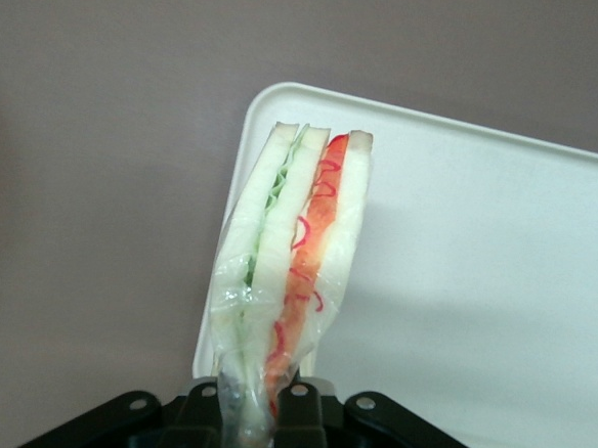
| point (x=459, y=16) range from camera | 314 millimeters |
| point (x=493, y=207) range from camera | 320 millimeters |
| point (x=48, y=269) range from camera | 324 millimeters |
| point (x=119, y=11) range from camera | 314 millimeters |
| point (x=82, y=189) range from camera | 321 millimeters |
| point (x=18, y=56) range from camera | 316 millimeters |
